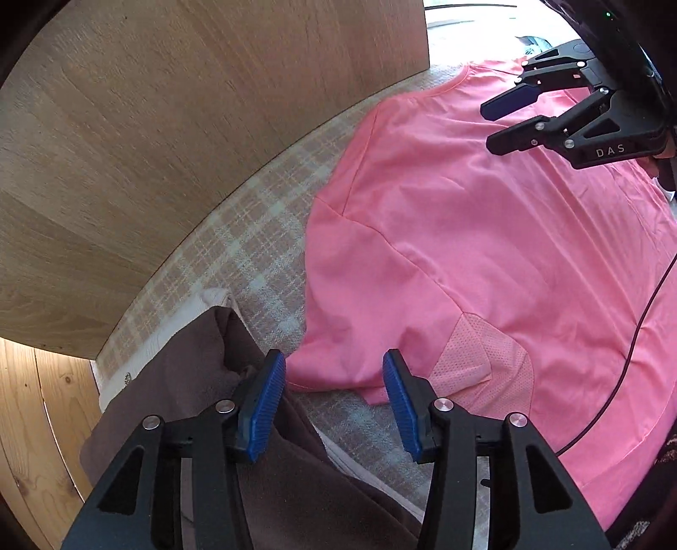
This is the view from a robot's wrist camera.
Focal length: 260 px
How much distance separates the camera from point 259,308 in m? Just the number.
0.207

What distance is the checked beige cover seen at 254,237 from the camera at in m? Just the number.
0.221

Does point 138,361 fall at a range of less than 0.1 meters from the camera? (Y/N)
N

